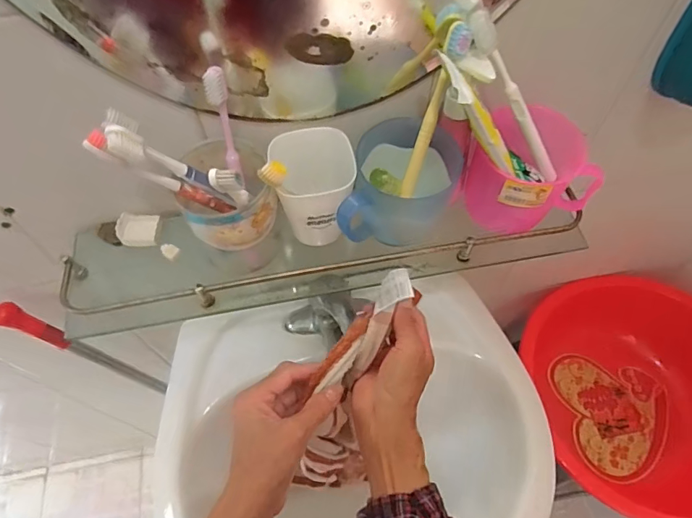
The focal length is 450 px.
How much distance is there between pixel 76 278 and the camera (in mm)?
424

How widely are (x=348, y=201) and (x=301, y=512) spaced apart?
45.6 centimetres

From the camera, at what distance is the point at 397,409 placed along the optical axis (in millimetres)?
360

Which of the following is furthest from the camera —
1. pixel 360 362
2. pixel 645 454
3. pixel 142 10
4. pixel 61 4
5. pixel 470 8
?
pixel 645 454

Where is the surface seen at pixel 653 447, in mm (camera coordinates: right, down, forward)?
(534, 327, 785)

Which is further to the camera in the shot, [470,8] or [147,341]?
[147,341]

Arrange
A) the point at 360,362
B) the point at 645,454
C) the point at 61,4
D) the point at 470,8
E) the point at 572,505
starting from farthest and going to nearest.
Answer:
the point at 572,505 > the point at 645,454 > the point at 360,362 > the point at 470,8 > the point at 61,4

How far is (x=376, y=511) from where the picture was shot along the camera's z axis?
0.34 metres

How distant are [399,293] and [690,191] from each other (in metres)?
0.72

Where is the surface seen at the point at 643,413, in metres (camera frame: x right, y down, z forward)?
(0.537, 0.279, 0.815)

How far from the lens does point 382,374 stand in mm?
377

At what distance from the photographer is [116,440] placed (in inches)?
46.38

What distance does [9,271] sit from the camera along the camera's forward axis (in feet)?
1.74

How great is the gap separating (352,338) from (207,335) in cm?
29.5

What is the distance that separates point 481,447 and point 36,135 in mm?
606

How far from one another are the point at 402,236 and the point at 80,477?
3.905 feet

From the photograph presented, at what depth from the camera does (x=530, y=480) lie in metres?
0.54

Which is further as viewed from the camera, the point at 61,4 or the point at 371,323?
the point at 371,323

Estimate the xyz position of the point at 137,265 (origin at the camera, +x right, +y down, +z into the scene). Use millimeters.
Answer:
(-242, 8, 524)

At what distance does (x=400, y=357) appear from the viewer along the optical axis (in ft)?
1.23

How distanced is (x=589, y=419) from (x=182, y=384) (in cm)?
70.0

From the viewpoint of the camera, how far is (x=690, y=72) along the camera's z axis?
0.41 m

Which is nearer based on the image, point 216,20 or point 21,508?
point 216,20
